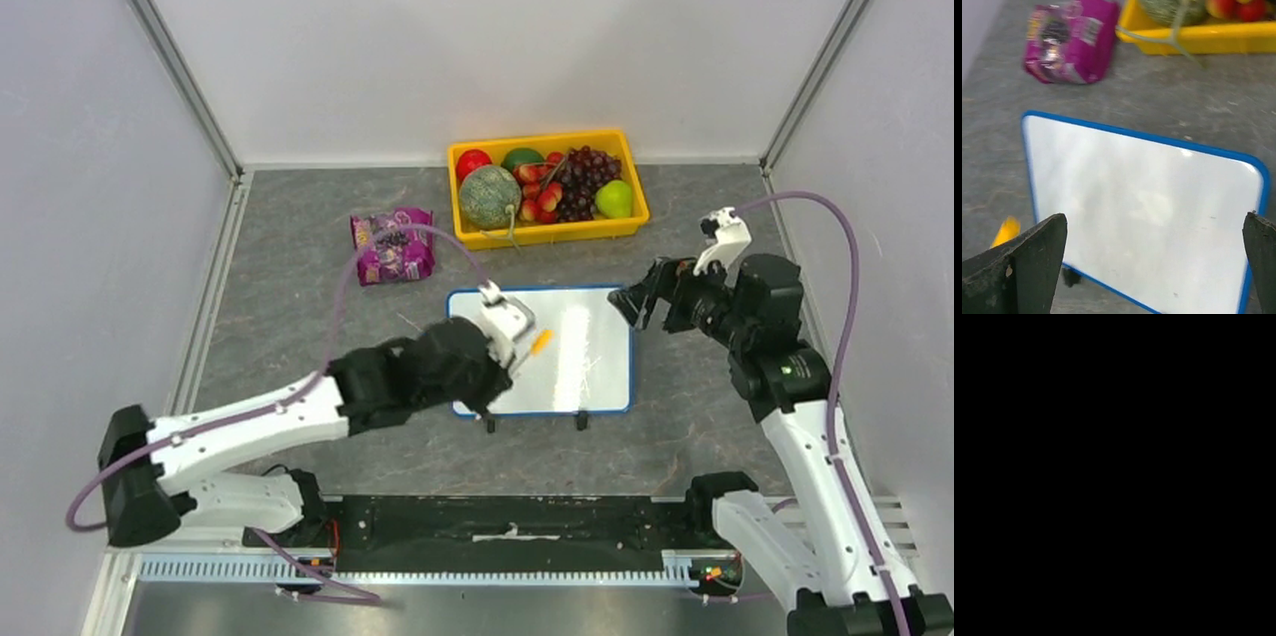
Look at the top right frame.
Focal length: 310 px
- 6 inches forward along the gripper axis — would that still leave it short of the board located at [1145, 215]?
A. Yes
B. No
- B
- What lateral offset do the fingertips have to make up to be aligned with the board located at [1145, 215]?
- Left by 10 millimetres.
